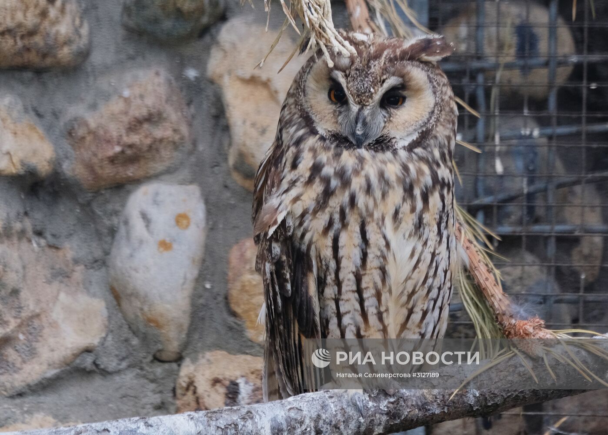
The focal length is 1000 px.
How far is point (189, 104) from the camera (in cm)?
82.3
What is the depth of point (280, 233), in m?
0.720
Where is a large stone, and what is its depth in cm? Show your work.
Pixel: (158, 263)
Opposite edges: (156, 357), (163, 184)
Apparent size = √((163 − 156)² + (357 − 184)²) = 173 px
Real size ≈ 14.0 cm
Depth = focal length × real size ÷ apparent size = 1000 × 14.0 ÷ 173 = 80.9 cm
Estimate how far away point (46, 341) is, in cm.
79.3
